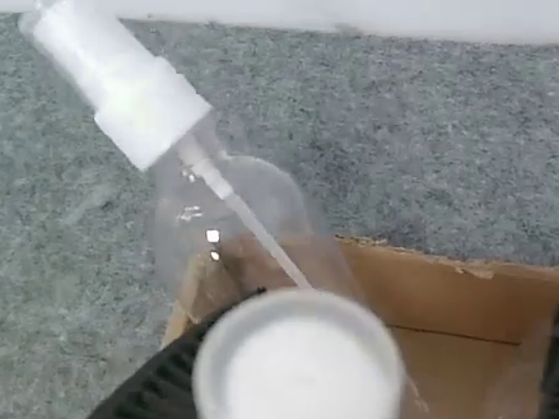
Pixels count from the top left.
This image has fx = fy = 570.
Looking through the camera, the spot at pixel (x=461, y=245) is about twenty-two centimetres away.
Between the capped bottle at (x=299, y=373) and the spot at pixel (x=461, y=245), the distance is sixteen centimetres.
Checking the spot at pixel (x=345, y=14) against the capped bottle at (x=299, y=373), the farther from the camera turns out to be the spot at pixel (x=345, y=14).
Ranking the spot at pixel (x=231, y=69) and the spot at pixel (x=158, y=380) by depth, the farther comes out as the spot at pixel (x=231, y=69).
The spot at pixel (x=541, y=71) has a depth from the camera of twenty-seven centimetres.
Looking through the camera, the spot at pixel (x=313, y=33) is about thirty centimetres away.
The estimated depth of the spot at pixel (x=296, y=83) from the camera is twenty-eight centimetres.
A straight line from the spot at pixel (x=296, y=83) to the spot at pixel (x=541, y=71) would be twelve centimetres long.
